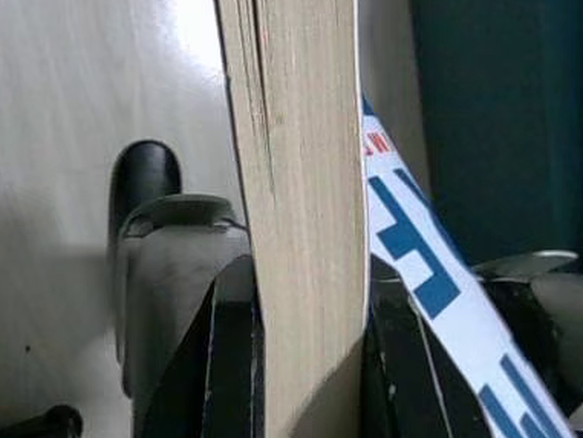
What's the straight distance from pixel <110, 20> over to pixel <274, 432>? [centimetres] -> 60.8 cm.
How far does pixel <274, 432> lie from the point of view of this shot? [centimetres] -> 7.8 cm.
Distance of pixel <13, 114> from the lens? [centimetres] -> 59.1 cm.
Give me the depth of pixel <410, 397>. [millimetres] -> 71 mm.
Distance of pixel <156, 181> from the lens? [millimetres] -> 633 mm.
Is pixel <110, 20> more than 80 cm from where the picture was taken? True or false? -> False.
